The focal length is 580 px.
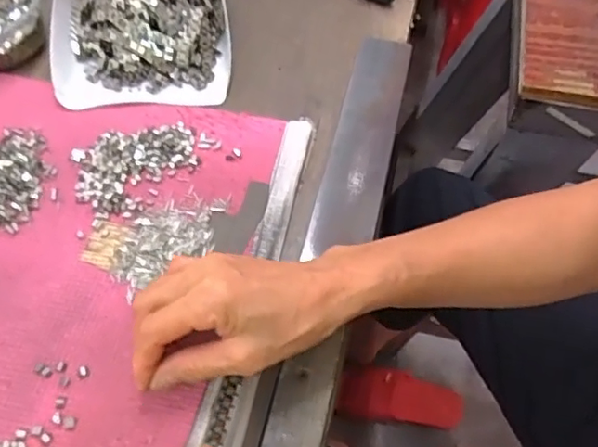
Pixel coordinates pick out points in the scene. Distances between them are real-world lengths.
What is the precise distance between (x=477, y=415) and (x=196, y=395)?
80.1cm

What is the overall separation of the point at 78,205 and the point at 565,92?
1.512 ft

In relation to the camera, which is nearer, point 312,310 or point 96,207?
point 312,310

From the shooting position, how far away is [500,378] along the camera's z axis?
0.590m

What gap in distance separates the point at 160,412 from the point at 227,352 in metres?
0.075

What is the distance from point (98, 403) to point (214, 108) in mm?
251

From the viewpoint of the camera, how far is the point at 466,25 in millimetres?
1283

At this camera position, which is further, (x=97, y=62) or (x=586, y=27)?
(x=586, y=27)

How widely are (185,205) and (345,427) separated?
712 mm

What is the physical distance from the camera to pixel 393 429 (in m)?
1.030

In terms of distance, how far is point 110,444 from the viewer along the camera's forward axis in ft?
1.175

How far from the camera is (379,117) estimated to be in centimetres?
49.1

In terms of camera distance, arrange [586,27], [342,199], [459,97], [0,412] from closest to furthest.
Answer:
[0,412], [342,199], [586,27], [459,97]

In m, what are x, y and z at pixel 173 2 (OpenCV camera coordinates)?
(-0.112, -0.197, 0.507)

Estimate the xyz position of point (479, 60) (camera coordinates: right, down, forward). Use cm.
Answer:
(28.4, -25.6, 88.7)

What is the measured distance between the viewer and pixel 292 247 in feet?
1.420

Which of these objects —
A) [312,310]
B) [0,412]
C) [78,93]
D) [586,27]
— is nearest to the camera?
[312,310]

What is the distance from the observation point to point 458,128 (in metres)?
1.032

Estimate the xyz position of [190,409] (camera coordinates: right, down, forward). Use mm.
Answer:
(-67, 115, 366)

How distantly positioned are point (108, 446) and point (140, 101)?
0.918 ft

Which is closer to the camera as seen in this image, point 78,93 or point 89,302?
point 89,302

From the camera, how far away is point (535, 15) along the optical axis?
61.4cm

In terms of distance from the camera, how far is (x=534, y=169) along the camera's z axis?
0.651 metres
